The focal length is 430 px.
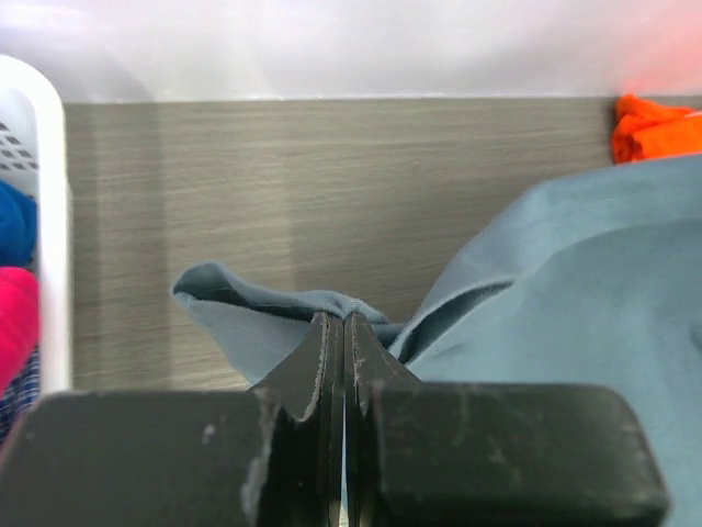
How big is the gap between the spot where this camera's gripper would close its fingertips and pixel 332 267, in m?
0.212

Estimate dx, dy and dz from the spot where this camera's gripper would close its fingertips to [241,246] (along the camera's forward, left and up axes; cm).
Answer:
(19.9, 8.6, 3.4)

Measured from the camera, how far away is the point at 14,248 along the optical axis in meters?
0.282

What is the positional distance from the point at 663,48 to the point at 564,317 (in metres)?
0.252

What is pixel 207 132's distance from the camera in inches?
14.13

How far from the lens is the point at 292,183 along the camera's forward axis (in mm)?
365

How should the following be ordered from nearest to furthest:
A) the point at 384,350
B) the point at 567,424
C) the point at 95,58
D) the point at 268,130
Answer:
the point at 567,424 < the point at 384,350 < the point at 95,58 < the point at 268,130

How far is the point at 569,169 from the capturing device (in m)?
0.422

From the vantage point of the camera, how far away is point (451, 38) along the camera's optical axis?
32.5 centimetres

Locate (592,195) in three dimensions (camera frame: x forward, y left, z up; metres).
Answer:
(0.303, -0.171, 0.050)

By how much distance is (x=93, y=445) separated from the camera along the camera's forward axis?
3.1 centimetres

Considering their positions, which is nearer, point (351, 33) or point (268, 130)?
point (351, 33)

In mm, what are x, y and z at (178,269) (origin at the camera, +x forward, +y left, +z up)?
(336, 136, -3)

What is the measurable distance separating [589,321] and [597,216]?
11.7cm

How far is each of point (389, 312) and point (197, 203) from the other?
18.1 cm

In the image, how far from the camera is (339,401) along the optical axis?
83 millimetres

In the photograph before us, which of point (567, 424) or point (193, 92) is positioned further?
point (193, 92)

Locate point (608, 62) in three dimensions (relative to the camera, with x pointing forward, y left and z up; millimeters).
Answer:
(384, -231, 184)

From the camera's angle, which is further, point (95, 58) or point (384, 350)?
point (95, 58)

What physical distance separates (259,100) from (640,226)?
319 millimetres

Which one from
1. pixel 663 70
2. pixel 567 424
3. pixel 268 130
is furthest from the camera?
pixel 663 70

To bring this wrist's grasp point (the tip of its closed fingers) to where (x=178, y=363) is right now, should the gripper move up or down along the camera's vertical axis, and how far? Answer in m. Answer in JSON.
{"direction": "down", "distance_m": 0.056}

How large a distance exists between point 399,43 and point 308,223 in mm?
155

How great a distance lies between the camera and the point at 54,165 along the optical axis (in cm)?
23.6

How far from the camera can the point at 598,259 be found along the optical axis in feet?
1.163

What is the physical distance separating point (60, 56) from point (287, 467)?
35.0 centimetres

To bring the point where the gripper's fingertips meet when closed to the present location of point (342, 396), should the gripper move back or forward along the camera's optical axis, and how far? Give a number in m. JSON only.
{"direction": "back", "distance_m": 0.066}
